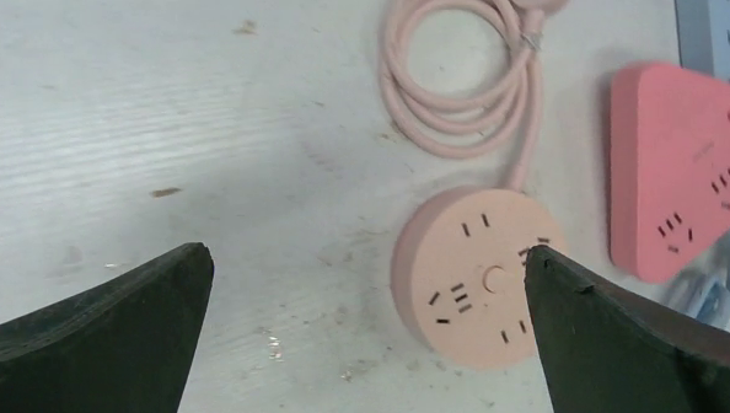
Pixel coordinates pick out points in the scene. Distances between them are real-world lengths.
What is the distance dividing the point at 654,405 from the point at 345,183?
0.743ft

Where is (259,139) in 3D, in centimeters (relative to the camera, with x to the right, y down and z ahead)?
(-5.4, -3.5, 27.9)

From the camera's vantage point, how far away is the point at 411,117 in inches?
12.00

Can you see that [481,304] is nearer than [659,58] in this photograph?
Yes

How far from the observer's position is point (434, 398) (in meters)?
0.318

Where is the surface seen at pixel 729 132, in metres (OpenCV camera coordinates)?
(0.219, -0.045, 0.308)

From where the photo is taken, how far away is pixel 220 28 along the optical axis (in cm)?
27.0

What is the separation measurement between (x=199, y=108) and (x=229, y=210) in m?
0.054

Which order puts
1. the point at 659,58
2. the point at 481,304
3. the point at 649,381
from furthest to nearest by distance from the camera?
the point at 659,58
the point at 481,304
the point at 649,381

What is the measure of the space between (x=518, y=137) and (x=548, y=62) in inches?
2.08

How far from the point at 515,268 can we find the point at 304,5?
18.4 centimetres

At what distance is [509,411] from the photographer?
33.4cm

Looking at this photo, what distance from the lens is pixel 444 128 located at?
0.307 metres

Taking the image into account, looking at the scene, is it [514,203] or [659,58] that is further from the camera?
[659,58]

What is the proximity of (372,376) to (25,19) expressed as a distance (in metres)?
0.250

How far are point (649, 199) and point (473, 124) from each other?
0.376 ft

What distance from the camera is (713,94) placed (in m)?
0.304

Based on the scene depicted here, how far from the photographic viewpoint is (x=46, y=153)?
0.821 feet

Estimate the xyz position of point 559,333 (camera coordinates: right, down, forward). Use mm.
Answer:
(44, 29, 118)

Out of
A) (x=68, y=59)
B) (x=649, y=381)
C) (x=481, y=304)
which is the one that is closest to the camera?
(x=649, y=381)

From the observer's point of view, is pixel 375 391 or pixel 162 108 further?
pixel 375 391

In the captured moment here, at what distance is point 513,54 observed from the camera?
1.042 feet

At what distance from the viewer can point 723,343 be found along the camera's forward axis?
3.18 inches
